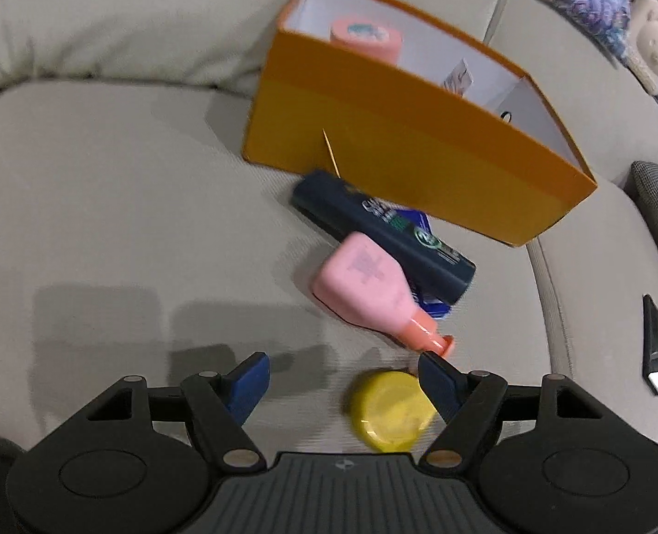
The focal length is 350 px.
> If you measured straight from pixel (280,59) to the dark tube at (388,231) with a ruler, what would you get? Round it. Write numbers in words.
twelve centimetres
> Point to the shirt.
not in view
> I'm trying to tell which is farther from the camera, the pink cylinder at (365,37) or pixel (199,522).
the pink cylinder at (365,37)
